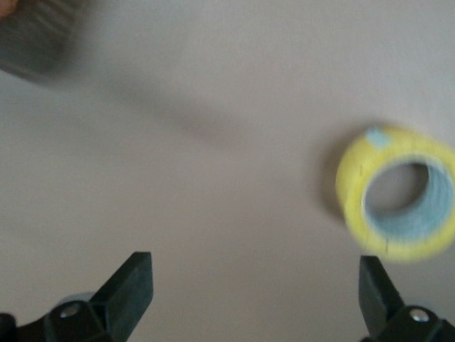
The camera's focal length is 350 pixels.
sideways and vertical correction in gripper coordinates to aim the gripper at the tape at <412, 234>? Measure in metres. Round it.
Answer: Right by 0.13 metres, down by 0.03 metres.
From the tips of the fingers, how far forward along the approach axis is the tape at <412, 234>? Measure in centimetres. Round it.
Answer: 14 centimetres.
